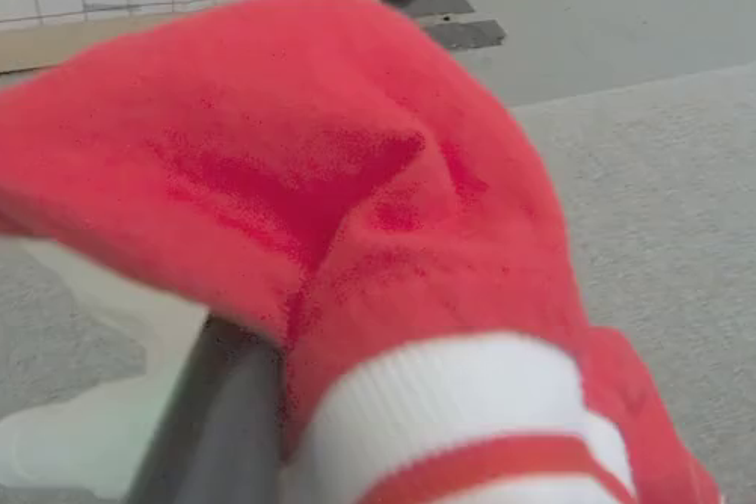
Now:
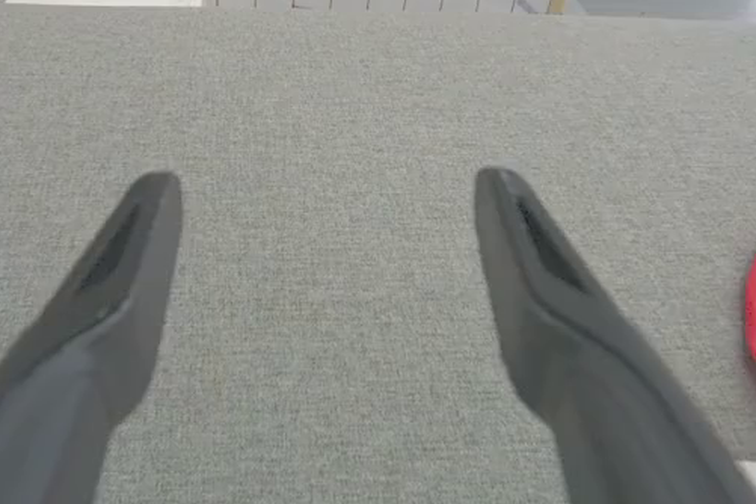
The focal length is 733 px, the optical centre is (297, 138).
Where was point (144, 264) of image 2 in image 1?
moved
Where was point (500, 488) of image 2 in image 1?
out of view
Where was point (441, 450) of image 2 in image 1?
out of view
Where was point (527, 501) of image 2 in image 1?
out of view
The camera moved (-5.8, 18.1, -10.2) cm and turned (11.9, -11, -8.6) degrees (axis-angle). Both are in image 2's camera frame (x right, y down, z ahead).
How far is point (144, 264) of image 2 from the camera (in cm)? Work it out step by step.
In image 1: it moved, so can't triangulate
Depth: about 8.7 cm
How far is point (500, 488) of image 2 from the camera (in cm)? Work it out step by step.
In image 1: out of view, so can't triangulate
Depth: about 20.4 cm
